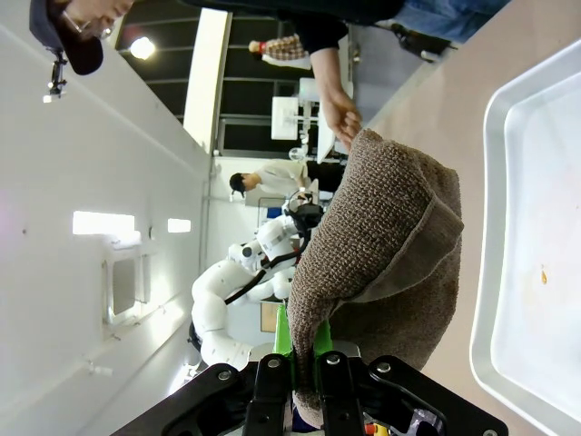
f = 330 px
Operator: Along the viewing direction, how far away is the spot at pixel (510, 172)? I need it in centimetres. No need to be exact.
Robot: roughly 38 cm
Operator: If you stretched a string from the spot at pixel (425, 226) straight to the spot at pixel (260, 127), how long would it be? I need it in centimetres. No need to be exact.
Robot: roughly 564 cm
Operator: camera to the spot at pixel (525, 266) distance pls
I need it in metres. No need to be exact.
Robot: roughly 0.35 m
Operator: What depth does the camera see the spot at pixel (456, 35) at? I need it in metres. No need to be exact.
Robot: roughly 0.57 m
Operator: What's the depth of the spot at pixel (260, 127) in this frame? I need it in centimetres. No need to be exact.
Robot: roughly 547 cm
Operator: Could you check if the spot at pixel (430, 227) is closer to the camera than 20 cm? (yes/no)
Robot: yes
